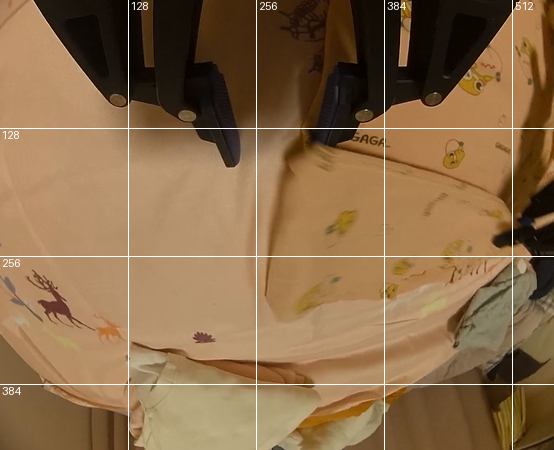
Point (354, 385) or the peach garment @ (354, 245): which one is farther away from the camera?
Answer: point (354, 385)
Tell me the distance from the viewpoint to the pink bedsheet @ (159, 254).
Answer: 150 millimeters
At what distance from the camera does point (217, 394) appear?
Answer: 249 millimeters
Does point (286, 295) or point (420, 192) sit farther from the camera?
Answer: point (286, 295)
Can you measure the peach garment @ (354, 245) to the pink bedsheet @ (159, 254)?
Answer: 138 millimeters
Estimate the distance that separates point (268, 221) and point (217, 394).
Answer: 258 millimeters
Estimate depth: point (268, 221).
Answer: 148 millimeters
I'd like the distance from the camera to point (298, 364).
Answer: 358 millimeters
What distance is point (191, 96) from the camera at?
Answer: 70 millimeters
